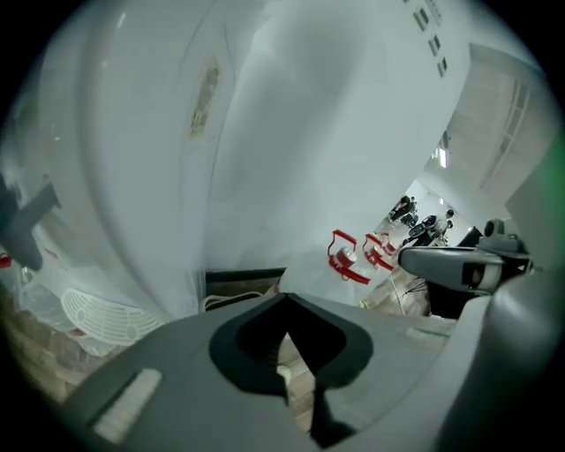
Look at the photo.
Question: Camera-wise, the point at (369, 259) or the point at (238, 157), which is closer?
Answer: The point at (238, 157) is the nearer one.

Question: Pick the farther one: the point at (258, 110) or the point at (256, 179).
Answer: The point at (256, 179) lies farther out.

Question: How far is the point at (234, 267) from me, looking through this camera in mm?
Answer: 591 mm or so.

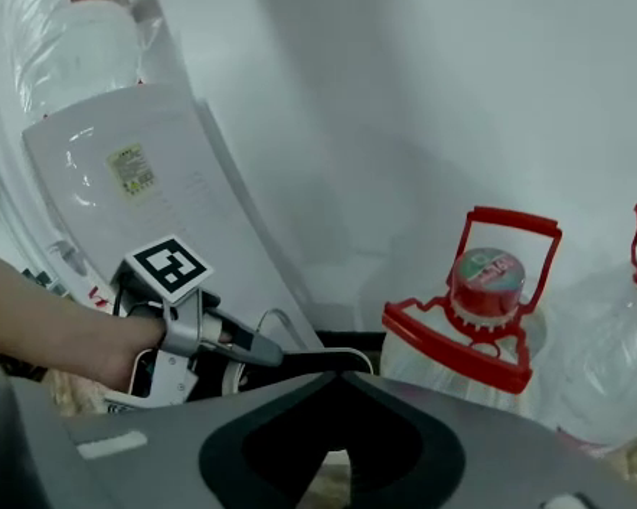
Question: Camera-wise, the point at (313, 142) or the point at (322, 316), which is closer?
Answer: The point at (313, 142) is the nearer one.

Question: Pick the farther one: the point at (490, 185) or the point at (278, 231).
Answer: The point at (278, 231) lies farther out.

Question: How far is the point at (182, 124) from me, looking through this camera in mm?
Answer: 314 mm or so.

